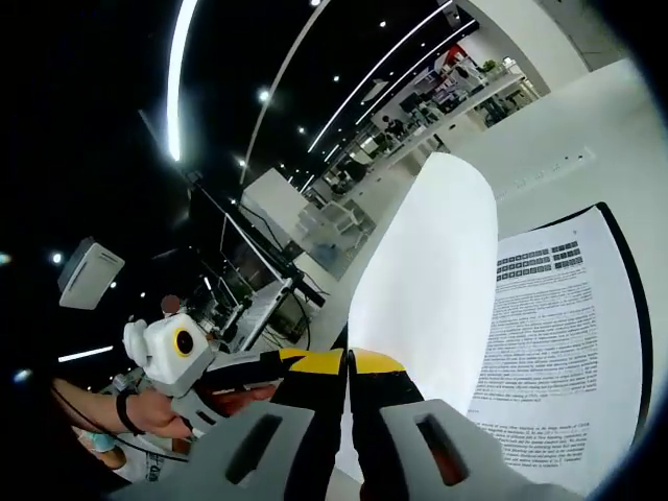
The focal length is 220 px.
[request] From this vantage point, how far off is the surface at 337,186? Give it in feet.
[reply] 15.7
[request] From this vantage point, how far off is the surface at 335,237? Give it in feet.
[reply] 12.3
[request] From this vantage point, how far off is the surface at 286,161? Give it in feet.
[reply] 16.1
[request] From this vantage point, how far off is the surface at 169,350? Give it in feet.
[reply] 0.4
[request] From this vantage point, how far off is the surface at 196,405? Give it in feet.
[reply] 0.4
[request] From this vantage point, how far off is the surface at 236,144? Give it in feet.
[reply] 10.5
